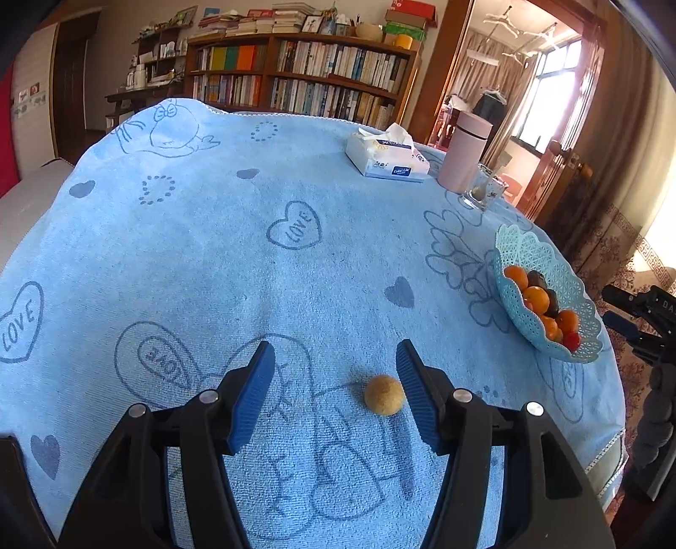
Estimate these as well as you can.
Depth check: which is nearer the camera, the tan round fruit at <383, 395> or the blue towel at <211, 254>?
The tan round fruit
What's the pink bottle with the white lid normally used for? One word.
Drinking
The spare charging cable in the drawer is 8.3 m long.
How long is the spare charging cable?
The spare charging cable is 8.3 m long.
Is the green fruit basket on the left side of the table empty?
It's light blue, on the right, and holds fruit.
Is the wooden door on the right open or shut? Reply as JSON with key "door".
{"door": "open"}
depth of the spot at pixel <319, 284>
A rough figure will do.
0.23 m
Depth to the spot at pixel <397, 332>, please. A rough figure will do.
0.21 m
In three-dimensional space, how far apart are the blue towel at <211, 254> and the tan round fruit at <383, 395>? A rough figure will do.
0.19 m
